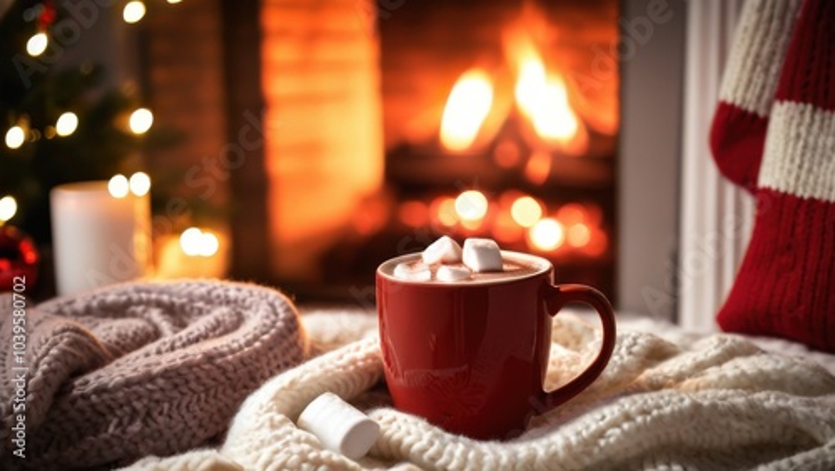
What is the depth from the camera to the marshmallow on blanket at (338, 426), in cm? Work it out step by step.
Edge pixels: (305, 406), (370, 450)
Actual size parallel to the image plane: about 4.8 cm
Size in the image = sqrt((370 - 305)^2 + (450 - 406)^2) = 78 px
Focal length: about 920 px
Distance = focal length * actual size / size in the image = 920 * 4.8 / 78 = 56.6 cm
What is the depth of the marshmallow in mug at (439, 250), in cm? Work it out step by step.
Edge pixels: (422, 252), (462, 252)
Actual size parallel to the image plane: about 2.7 cm
Size in the image = 462 - 422 = 40 px
Distance = focal length * actual size / size in the image = 920 * 2.7 / 40 = 62.1 cm
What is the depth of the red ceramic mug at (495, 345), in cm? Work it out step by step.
Edge pixels: (379, 343), (615, 343)
Actual size parallel to the image plane: about 15.2 cm
Size in the image = 615 - 379 = 236 px
Distance = focal length * actual size / size in the image = 920 * 15.2 / 236 = 59.3 cm
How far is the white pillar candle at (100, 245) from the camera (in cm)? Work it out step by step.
Edge pixels: (98, 181), (98, 287)
Actual size parallel to the image plane: about 17.3 cm
Size in the image = 287 - 181 = 106 px
Distance = focal length * actual size / size in the image = 920 * 17.3 / 106 = 150.2 cm
